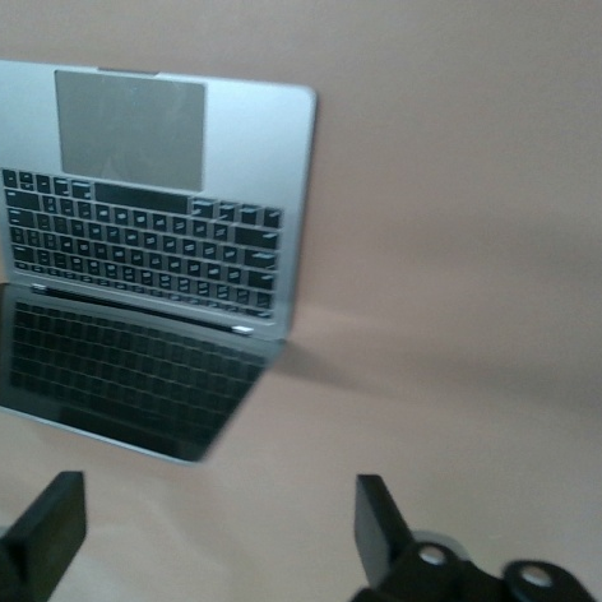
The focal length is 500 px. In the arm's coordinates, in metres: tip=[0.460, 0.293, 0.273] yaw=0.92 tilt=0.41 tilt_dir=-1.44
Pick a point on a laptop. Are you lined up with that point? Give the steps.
Laptop: at (149, 188)
Going straight down, the gripper lands at: (337, 255)
Gap right in the image: about -0.161 m
Gap up in the image: about 0.051 m
Image right, in the arm's axes = (cos(yaw), sin(yaw)) = (cos(0.92), sin(0.92)) = (0.606, 0.796)
Image up, in the arm's axes = (-sin(yaw), cos(yaw)) = (-0.796, 0.606)
Move = gap right * image right + gap up * image up = -0.161 * (0.606, 0.796) + 0.051 * (-0.796, 0.606) = (-0.138, -0.097) m
Target = tip + move = (0.460, 0.293) + (-0.138, -0.097) = (0.322, 0.196) m
Distance to move = sqrt((-0.138)^2 + (-0.097)^2) = 0.169 m
Lined up (within 0.02 m)? 0.169 >= 0.02, so no
